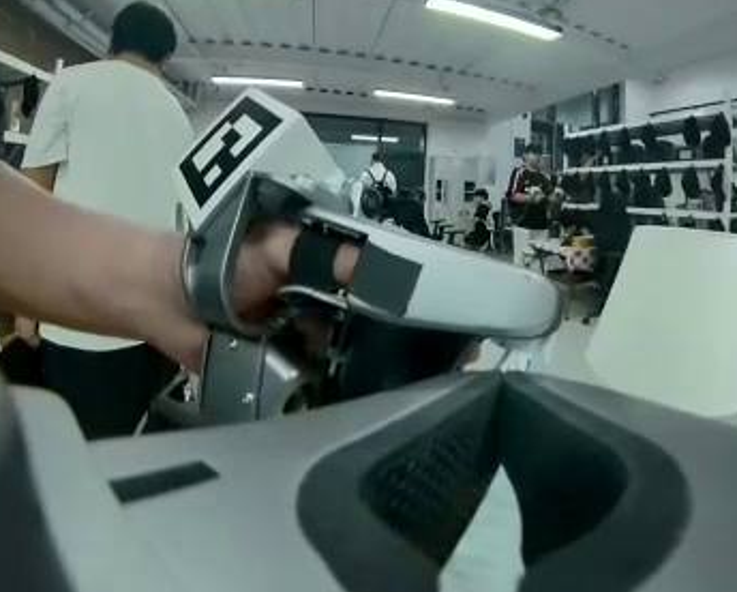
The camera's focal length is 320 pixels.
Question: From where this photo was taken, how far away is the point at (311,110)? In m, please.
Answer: Approximately 4.862m.

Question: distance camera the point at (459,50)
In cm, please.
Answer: Approximately 308.6cm.

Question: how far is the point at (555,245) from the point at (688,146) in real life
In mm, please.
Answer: Approximately 1486mm.

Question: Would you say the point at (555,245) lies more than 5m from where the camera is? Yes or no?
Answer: No.

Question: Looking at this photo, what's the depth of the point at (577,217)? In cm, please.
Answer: Approximately 267.8cm.

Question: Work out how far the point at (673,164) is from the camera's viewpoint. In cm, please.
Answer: Approximately 163.0cm.

